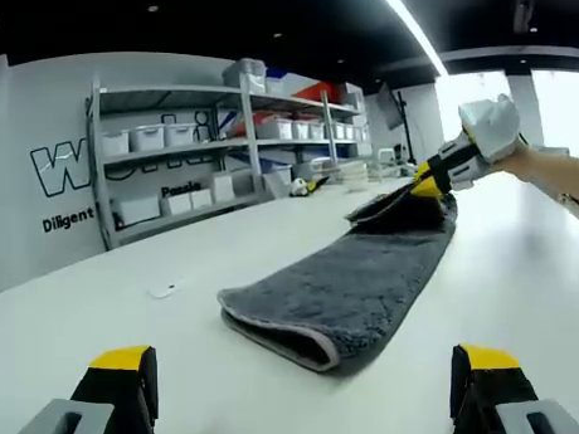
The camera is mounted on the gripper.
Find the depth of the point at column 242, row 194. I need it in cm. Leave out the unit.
290
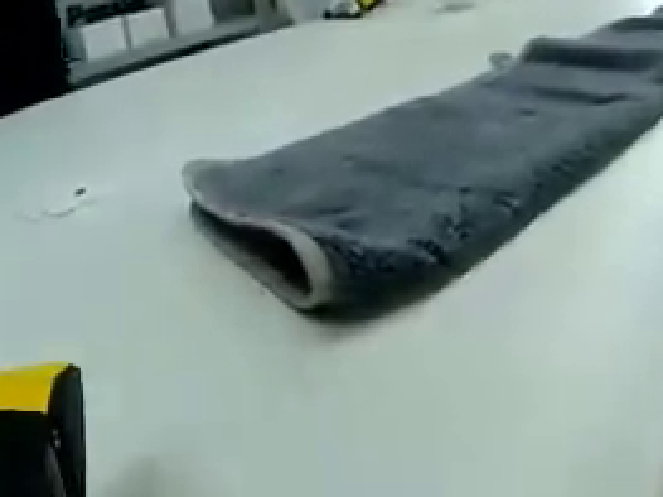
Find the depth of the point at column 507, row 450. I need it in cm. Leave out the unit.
13
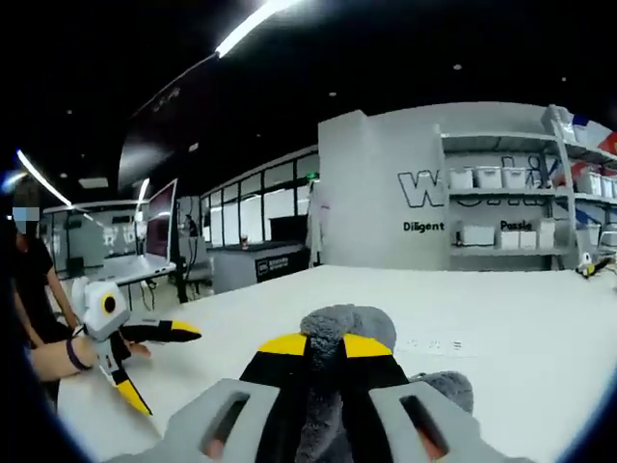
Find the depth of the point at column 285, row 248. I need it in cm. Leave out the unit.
246
